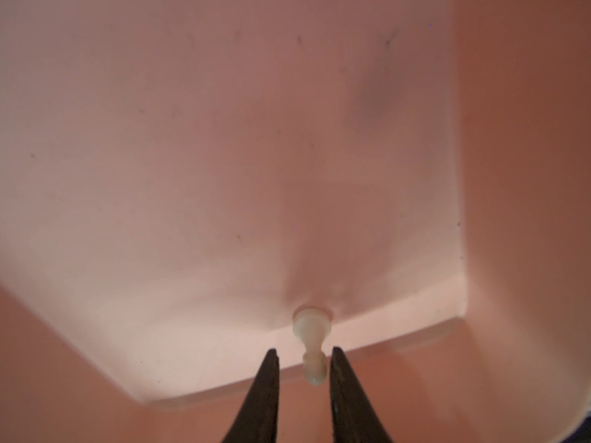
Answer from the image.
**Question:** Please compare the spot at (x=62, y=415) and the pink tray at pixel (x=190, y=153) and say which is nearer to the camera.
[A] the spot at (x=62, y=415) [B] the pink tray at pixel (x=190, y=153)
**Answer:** [B]

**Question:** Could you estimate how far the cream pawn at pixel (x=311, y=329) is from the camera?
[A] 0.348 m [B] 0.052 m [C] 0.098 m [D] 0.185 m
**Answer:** [C]

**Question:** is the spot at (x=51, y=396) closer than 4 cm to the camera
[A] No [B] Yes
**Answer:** [A]

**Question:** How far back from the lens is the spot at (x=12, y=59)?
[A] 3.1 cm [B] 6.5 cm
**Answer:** [B]

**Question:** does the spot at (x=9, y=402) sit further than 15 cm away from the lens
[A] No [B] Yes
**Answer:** [A]

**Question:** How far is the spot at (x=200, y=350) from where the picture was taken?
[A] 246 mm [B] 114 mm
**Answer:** [B]

